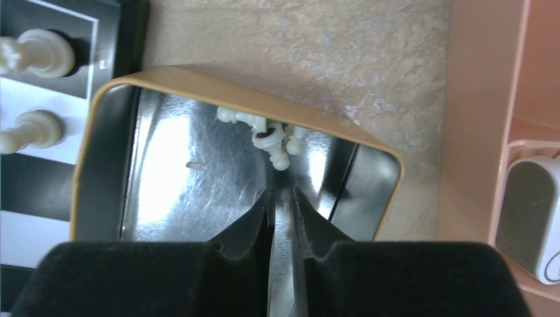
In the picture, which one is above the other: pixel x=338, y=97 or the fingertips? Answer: pixel x=338, y=97
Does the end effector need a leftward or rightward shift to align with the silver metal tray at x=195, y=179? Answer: left
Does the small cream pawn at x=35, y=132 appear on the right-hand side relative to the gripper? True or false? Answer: false
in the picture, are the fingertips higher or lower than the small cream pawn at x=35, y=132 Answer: lower
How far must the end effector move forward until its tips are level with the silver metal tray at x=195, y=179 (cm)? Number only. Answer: 0.8
